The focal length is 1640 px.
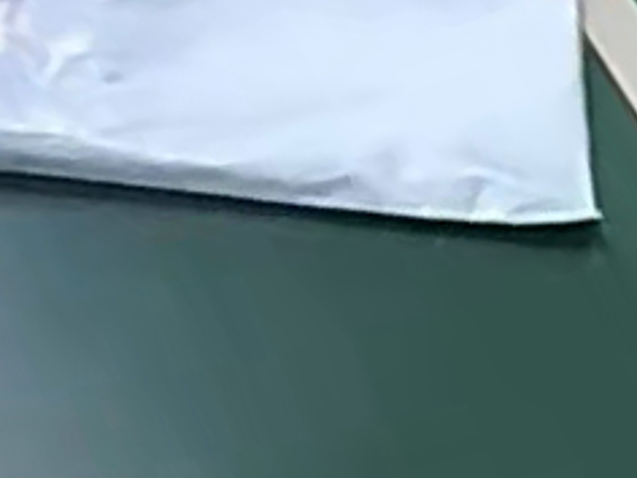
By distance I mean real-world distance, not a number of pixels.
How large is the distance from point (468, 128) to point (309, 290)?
10.0cm

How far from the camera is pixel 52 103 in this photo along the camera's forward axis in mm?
702

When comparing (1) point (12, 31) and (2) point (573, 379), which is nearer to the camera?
(2) point (573, 379)

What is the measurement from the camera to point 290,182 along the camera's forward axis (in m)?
0.68

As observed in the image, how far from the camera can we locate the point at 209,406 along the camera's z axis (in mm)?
641

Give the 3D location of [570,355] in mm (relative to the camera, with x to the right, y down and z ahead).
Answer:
(99, 46, 644)

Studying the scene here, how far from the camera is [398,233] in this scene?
0.67 m

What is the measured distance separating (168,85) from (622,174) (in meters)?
0.20

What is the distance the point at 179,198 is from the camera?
26.80 inches

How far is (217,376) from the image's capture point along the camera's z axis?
0.65m

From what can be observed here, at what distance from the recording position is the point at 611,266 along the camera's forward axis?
676 mm

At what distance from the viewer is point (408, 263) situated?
66.4 centimetres

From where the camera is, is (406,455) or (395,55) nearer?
(406,455)

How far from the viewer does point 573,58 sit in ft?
2.44

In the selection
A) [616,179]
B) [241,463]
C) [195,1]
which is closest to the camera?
[241,463]

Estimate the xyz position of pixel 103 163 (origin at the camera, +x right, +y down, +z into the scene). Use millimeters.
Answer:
(-88, -31, 674)

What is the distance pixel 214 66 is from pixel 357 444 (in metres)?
0.19

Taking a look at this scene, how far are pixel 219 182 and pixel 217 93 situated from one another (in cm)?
4.4

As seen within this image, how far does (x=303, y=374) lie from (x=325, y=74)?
0.14 metres

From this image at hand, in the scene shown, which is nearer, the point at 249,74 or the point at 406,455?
the point at 406,455

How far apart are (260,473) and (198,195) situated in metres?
0.13

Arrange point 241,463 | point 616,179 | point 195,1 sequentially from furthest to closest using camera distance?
point 195,1 → point 616,179 → point 241,463

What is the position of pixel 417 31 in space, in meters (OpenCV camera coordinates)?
(0.045, -0.094, 0.741)
